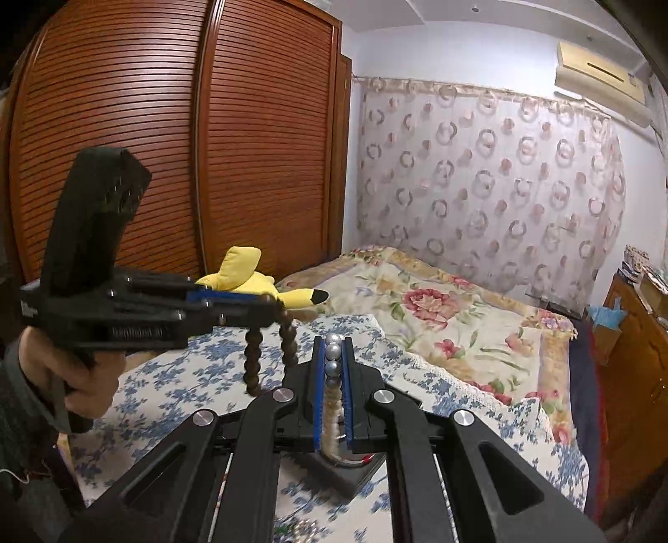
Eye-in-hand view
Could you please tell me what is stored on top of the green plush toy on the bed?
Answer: The plush toy is yellow, not green, and nothing is stored on it.
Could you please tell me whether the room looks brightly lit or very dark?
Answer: Brightly lit
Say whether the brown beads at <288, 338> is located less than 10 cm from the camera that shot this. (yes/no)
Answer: no
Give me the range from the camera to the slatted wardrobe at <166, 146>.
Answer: about 62.9 cm
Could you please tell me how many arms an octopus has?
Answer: Eight
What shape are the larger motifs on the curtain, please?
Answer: Rings
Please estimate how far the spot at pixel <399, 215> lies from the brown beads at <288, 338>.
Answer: about 207.4 cm
